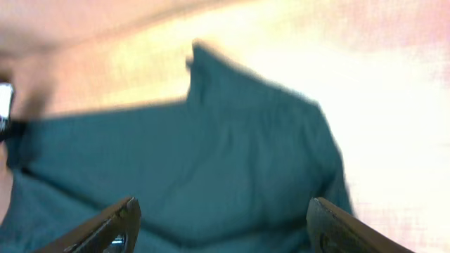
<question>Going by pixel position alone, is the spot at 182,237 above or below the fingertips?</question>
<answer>below</answer>
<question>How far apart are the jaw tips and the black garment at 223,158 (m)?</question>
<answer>roughly 0.245 m</answer>
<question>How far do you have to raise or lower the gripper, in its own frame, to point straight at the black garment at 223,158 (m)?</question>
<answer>down 0.114 m</answer>
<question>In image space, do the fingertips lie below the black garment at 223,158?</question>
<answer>yes</answer>
